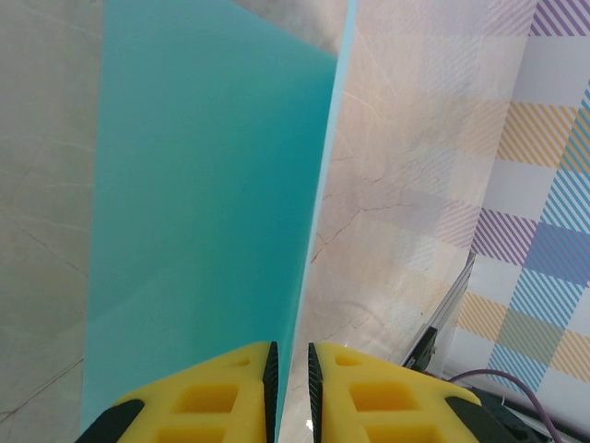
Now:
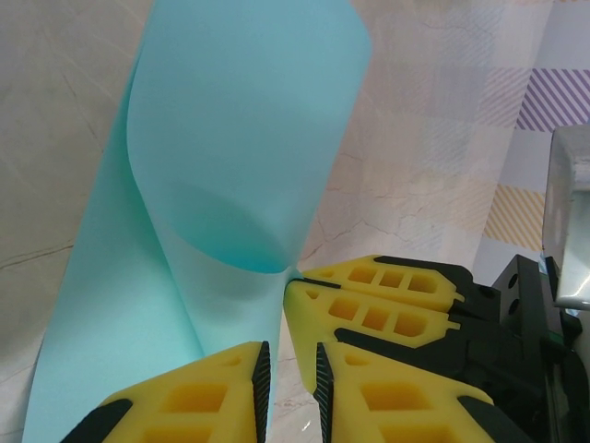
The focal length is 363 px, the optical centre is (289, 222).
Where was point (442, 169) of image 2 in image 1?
[444, 121]
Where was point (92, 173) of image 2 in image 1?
[83, 299]
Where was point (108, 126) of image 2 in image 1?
[85, 256]
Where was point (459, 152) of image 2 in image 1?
[462, 96]
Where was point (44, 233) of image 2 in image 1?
[54, 363]
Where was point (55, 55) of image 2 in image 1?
[15, 223]
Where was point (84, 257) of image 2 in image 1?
[96, 363]
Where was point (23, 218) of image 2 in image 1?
[32, 361]
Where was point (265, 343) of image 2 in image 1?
on the gripper
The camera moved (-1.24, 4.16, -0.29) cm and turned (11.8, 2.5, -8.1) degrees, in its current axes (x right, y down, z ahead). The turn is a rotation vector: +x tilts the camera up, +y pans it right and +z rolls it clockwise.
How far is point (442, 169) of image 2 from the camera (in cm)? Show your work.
Match in image 1: (444, 121)
Lens distortion: small
Corrected for the turn = (444, 121) rotated by (-11.8, -2.5, 8.1) degrees = (428, 219)
Disparity in y = 219 - 169 = 50 px
Pixels from centre = 219 - 222 = -3 px
Depth = (focal length * move down - pixels from centre * move ahead) / disparity = (363 * 4.16 - (-3) * (-0.29)) / 50 = (1510.08 - 0.87) / 50 = 1509.21 / 50 = 30.2 cm
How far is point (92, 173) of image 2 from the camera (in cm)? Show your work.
Match in image 1: (83, 299)
Lens distortion: small
Corrected for the turn = (83, 299) rotated by (-11.8, -2.5, 8.1) degrees = (33, 350)
Disparity in y = 350 - 173 = 177 px
Pixels from centre = 350 - 222 = 128 px
Depth = (focal length * move down - pixels from centre * move ahead) / disparity = (363 * 4.16 - 128 * (-0.29)) / 177 = (1510.08 - (-37.12)) / 177 = 1547.2 / 177 = 8.7 cm
